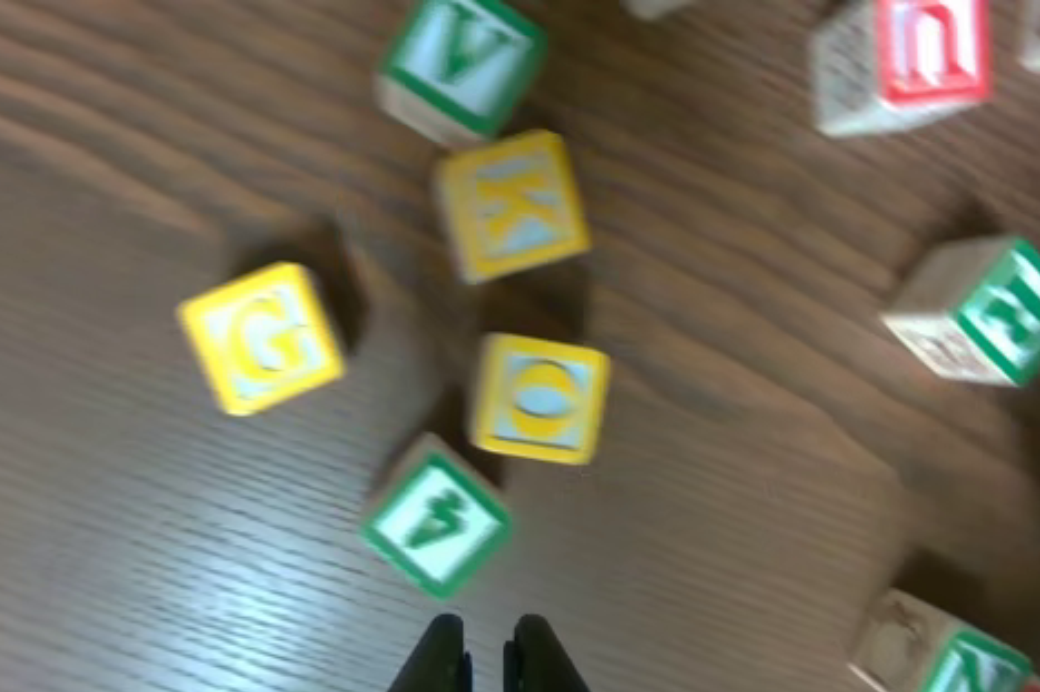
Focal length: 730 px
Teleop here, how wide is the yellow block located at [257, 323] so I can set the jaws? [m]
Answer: 0.032 metres
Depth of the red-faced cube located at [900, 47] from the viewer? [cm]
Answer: 18.5 centimetres
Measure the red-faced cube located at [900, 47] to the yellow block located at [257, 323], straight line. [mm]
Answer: 178 millimetres
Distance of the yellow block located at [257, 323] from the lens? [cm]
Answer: 17.5 centimetres
